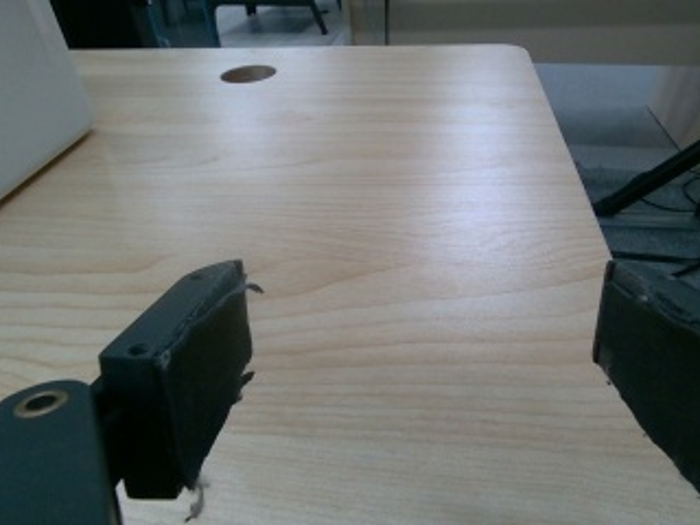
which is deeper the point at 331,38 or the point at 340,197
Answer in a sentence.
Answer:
Between the point at 331,38 and the point at 340,197, the object deeper in the scene is the point at 331,38.
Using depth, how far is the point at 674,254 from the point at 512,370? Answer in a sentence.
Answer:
The straight-line distance between the point at 674,254 and the point at 512,370 is 1210mm.
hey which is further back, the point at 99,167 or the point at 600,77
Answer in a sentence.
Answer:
Comparing how far the point at 99,167 and the point at 600,77 are from the camera, the farther is the point at 600,77.
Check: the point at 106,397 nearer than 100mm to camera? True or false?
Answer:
true
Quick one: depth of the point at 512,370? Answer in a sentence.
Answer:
The distance between the lens and the point at 512,370 is 158mm.
